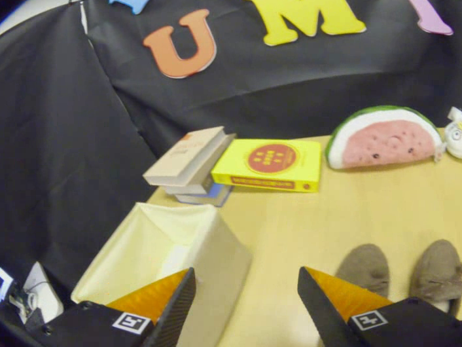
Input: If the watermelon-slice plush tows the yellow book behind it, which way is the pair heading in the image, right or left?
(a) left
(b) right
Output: b
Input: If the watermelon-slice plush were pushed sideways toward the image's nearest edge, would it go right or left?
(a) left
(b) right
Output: b
